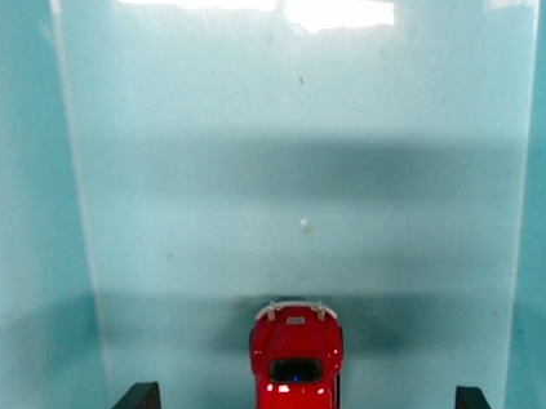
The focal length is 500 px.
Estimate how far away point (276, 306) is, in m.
0.252
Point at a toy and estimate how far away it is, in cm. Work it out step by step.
Location: (294, 334)
Endpoints: (256, 397), (338, 397)
Size in pixels = 338 − 256 = 82 px
Actual size ≈ 3.8 cm
Depth = focal length × actual size / size in pixels = 500 × 3.8 / 82 = 23.2 cm
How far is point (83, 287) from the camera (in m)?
0.249
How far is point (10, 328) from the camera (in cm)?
20.2
